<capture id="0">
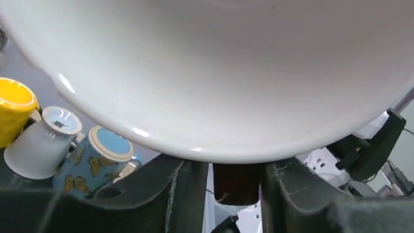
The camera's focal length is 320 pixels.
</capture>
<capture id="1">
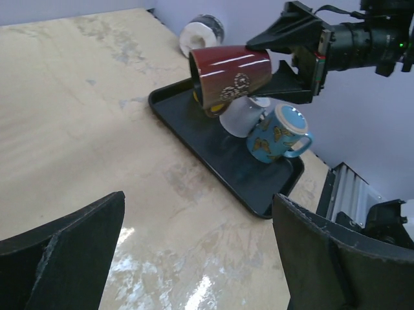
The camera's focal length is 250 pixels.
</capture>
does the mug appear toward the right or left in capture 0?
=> left
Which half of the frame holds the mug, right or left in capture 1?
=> right
